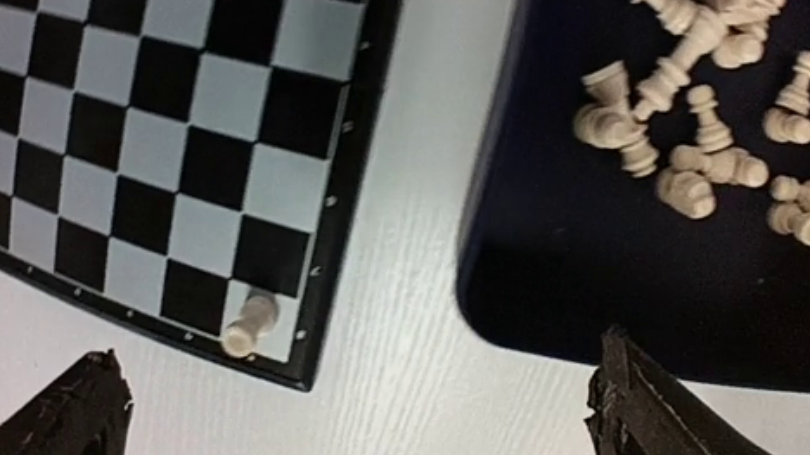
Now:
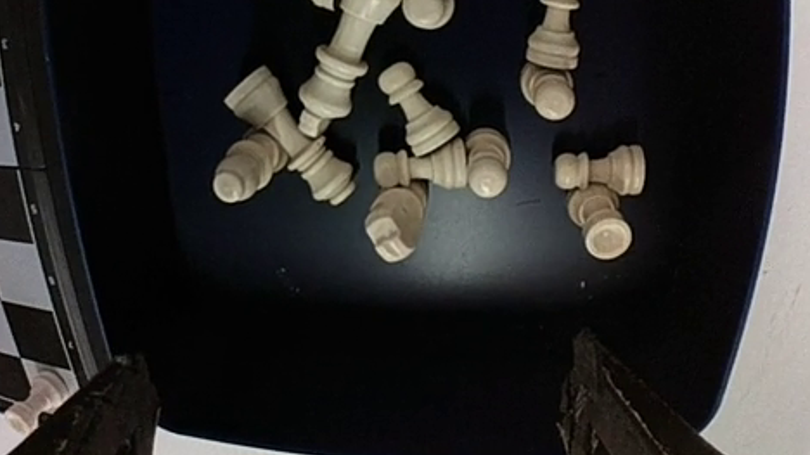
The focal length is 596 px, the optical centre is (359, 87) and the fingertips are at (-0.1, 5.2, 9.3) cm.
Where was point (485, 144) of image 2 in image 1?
[746, 155]
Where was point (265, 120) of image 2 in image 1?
[613, 99]
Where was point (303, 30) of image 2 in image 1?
[643, 42]
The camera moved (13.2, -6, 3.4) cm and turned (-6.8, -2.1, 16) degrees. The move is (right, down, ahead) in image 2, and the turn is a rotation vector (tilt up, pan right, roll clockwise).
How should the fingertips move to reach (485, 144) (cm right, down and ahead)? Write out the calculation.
In image 1: (746, 155)
Lens distortion: too large to triangulate
Depth ≈ 17.5 cm
Right of the camera = (x − centre x) × depth ÷ focal length = (485 − 359) × 17.5 ÷ 596 = 3.7 cm
Down from the camera = (y − centre y) × depth ÷ focal length = (144 − 87) × 17.5 ÷ 596 = 1.7 cm
Offset = (right, down, depth) − fingertips = (3.7, 1.7, 17.5) − (-0.1, 5.2, 9.3) = (3.8, -3.5, 8.2) cm
Would the fingertips close on that exact spot? no
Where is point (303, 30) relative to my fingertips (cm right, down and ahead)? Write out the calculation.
In image 1: (643, 42)
Lens distortion: too large to triangulate
Depth ≈ 18.8 cm
Right of the camera = (x − centre x) × depth ÷ focal length = (303 − 359) × 18.8 ÷ 596 = -1.8 cm
Down from the camera = (y − centre y) × depth ÷ focal length = (30 − 87) × 18.8 ÷ 596 = -1.8 cm
Offset = (right, down, depth) − fingertips = (-1.8, -1.8, 18.8) − (-0.1, 5.2, 9.3) = (-1.7, -7.0, 9.5) cm
Would the fingertips close on that exact spot? no
